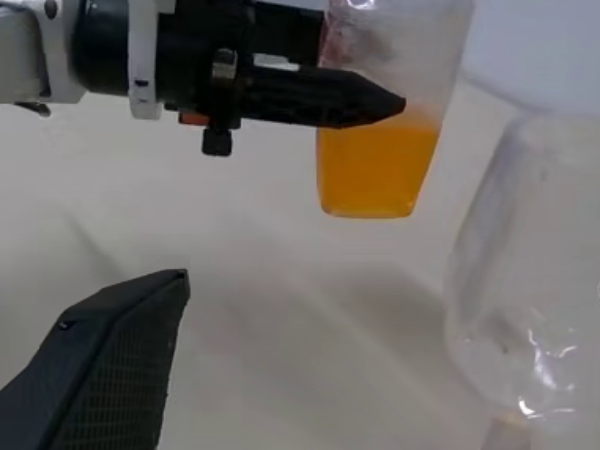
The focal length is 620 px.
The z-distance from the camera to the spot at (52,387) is 0.067 m.
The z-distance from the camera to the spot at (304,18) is 0.314 m.
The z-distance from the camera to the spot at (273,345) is 0.336 m.
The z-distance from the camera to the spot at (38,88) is 0.288 m.
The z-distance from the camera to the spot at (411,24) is 0.275 m.
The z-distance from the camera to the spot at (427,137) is 0.318 m.
